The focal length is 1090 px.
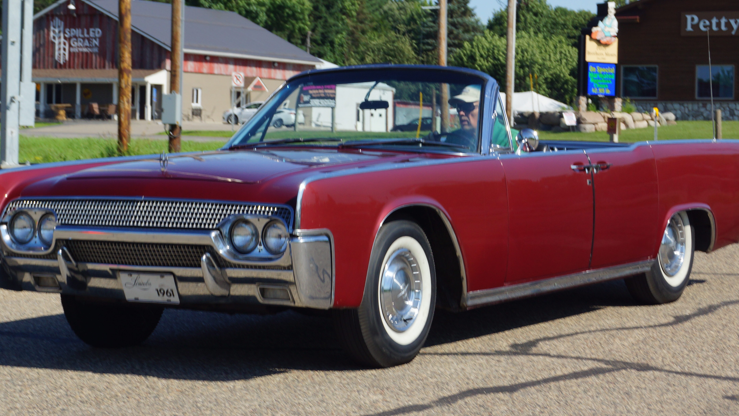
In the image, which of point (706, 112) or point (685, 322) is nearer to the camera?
point (685, 322)

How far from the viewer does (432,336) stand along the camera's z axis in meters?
6.44

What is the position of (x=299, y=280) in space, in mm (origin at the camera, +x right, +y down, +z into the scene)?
(-307, 315, 4779)

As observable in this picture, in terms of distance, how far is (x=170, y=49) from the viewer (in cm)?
5312

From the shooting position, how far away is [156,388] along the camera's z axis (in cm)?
504

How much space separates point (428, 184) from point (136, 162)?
1628 mm

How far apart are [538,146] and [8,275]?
343 cm

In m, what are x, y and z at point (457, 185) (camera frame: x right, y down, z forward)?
(0.45, -0.11, 5.61)

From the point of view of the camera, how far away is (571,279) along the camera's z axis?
6.48 m

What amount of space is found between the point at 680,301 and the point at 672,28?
43156mm

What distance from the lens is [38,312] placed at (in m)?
7.32

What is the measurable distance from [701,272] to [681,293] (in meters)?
1.58

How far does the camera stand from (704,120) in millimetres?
47191

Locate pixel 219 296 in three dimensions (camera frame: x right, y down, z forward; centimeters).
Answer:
(-68, 40, 492)

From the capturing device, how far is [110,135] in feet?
124

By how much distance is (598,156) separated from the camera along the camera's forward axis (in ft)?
22.2

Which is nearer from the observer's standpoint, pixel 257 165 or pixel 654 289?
pixel 257 165

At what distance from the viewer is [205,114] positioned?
61602 mm

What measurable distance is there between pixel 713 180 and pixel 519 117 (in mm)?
38209

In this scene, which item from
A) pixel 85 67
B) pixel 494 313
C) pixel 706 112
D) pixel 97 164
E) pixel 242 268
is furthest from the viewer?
pixel 85 67

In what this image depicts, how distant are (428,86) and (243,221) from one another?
199 centimetres

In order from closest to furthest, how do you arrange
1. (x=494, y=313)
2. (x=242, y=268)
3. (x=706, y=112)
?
(x=242, y=268) < (x=494, y=313) < (x=706, y=112)

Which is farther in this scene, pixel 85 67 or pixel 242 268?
pixel 85 67
